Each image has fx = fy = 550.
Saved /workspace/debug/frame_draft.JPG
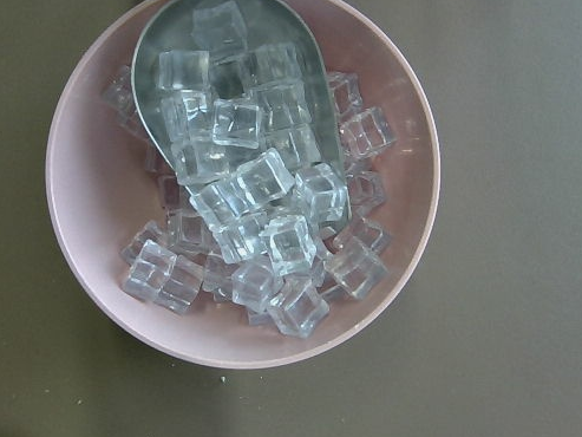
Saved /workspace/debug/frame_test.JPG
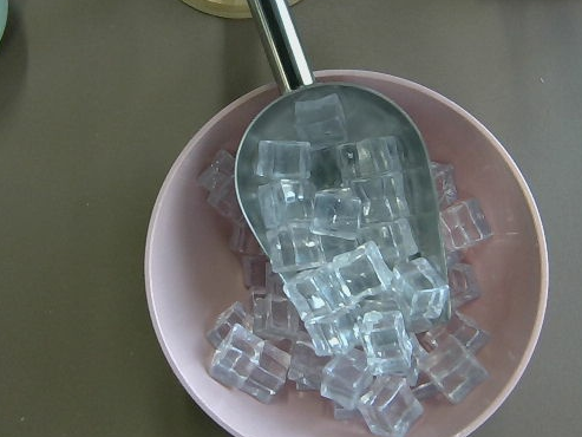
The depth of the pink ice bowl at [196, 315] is 31.4cm.
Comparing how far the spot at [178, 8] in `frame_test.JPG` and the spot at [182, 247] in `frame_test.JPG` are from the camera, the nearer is the spot at [182, 247] in `frame_test.JPG`.
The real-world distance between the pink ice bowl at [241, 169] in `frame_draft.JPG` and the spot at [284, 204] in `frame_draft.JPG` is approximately 2.9cm.
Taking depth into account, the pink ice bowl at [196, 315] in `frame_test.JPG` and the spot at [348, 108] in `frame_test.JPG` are 14.5cm apart.
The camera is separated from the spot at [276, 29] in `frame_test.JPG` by 25.8cm.
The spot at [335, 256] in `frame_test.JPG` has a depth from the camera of 28.3cm.
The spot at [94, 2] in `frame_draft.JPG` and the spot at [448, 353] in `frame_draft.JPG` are 33.9cm apart.
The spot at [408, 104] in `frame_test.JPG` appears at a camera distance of 29.2cm.
